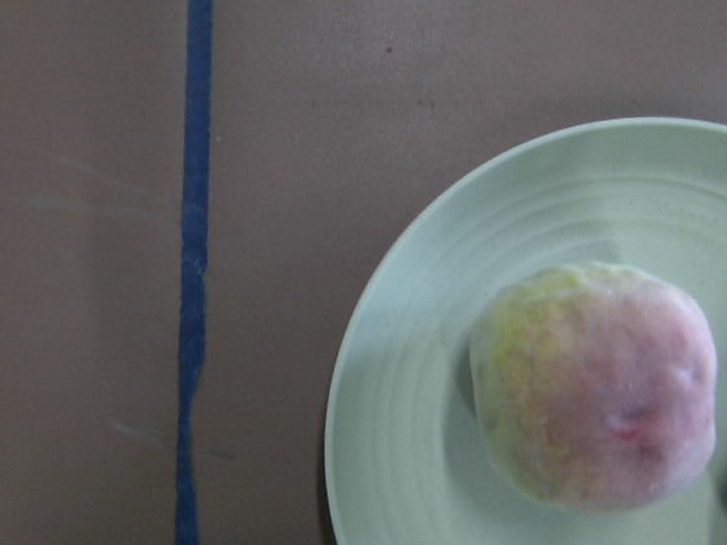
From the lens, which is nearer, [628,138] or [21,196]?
[628,138]

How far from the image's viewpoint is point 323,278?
23.7 centimetres

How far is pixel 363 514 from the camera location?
20.9cm

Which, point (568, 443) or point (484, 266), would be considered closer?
point (568, 443)

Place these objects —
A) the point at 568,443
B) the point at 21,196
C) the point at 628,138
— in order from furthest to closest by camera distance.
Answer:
1. the point at 21,196
2. the point at 628,138
3. the point at 568,443

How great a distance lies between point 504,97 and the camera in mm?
244

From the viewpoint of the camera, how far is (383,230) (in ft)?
0.783

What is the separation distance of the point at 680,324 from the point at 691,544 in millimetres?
112

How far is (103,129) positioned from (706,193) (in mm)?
234

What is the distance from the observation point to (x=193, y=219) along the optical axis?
0.237 metres

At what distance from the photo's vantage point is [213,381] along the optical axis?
0.762 feet

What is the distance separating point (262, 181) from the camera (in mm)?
239

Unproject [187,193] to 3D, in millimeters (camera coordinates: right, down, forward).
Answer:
(-70, -31, 238)

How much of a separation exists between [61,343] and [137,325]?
0.098 ft

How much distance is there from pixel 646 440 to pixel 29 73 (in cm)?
25.7

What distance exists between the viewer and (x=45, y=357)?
9.11 inches

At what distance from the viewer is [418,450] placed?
8.78 inches

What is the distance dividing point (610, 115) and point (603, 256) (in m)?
0.059

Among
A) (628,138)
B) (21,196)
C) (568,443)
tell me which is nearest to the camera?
(568,443)

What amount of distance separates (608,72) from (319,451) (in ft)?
0.626

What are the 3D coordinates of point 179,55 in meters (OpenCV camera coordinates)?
(-0.075, -0.088, 0.243)

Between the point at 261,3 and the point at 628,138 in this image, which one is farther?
the point at 261,3

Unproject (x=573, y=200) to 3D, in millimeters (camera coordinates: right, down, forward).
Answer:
(79, -27, 228)
